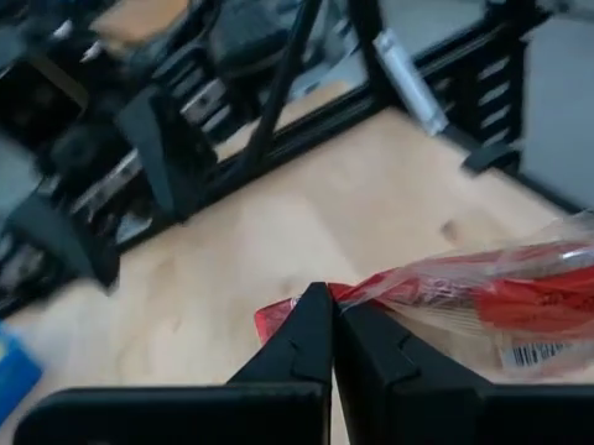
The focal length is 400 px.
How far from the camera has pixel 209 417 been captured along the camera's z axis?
0.035 meters

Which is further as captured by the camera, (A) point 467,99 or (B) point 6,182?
(B) point 6,182

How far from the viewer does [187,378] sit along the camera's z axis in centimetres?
37.9

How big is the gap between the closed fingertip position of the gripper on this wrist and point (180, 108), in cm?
16.3

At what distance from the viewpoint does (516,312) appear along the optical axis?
101mm

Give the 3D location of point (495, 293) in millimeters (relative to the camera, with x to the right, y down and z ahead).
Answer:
(49, 18, 99)

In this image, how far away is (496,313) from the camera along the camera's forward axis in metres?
0.100

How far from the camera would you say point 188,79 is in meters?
0.238

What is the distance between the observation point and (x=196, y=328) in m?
0.422

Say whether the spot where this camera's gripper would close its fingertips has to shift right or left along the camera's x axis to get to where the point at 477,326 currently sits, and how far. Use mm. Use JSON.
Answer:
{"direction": "right", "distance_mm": 37}

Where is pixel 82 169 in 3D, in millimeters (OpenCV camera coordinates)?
(-124, -30, 228)

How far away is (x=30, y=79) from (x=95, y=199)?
7.1cm

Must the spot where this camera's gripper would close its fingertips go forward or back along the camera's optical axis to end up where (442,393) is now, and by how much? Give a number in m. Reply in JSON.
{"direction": "back", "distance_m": 0.066}

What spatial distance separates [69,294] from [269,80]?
0.498 m

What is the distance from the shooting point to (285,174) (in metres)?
0.564

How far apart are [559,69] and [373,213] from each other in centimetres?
190.4

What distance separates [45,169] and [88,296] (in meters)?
0.359

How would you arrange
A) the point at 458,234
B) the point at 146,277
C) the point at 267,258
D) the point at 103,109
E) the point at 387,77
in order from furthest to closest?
the point at 387,77 → the point at 146,277 → the point at 267,258 → the point at 458,234 → the point at 103,109

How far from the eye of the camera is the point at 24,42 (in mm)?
201

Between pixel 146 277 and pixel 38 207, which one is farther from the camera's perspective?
pixel 146 277

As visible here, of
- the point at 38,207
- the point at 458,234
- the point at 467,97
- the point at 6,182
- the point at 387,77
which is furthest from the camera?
the point at 6,182

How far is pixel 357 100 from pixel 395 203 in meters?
0.229

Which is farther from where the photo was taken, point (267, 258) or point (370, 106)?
point (370, 106)

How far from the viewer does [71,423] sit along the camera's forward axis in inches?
1.37

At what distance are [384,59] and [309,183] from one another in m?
0.190

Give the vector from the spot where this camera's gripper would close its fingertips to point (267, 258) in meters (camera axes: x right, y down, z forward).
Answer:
(-0.041, 0.021, 0.348)

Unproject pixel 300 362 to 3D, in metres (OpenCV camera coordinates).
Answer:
(0.000, 0.022, 0.064)
